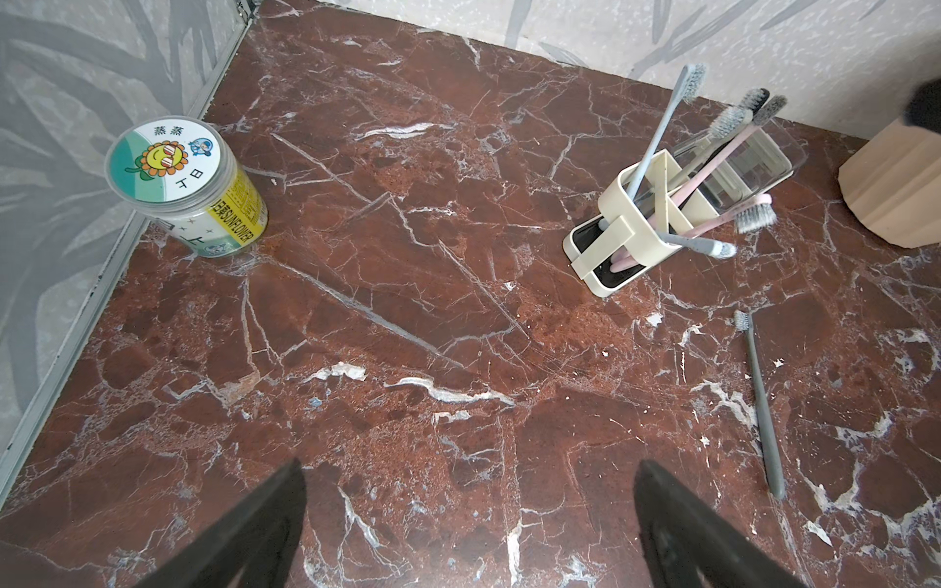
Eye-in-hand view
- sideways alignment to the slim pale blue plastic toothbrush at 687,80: right 0.165 m
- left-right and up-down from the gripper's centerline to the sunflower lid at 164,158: left 0.237 m / up 0.060 m
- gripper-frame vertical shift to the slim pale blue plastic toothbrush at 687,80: up 0.109 m
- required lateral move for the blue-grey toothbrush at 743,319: right
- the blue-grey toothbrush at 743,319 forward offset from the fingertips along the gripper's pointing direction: 0.271 m
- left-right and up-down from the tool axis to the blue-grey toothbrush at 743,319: right 0.326 m / down 0.115 m
